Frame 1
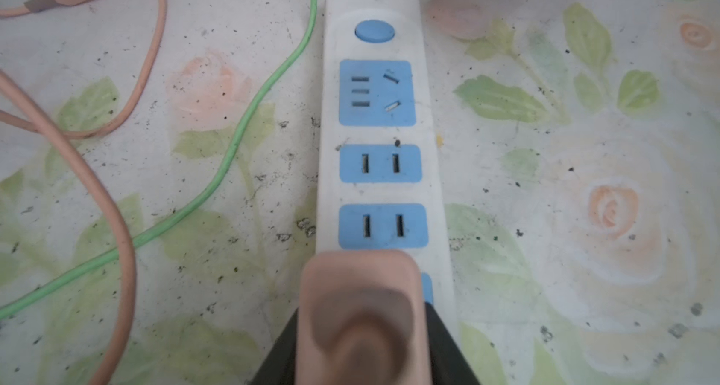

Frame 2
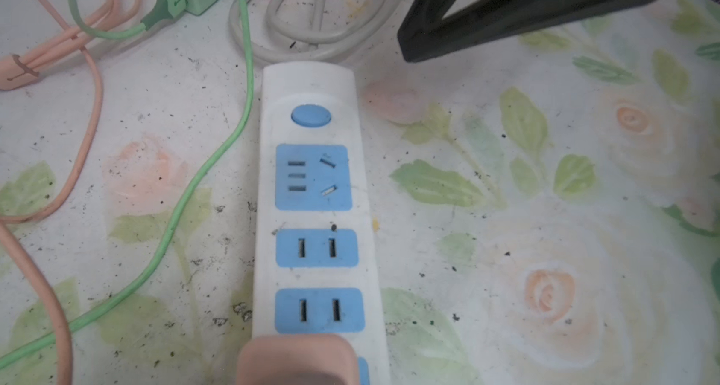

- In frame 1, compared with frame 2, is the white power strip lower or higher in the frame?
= higher
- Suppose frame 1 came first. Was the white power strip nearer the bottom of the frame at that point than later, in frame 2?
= no
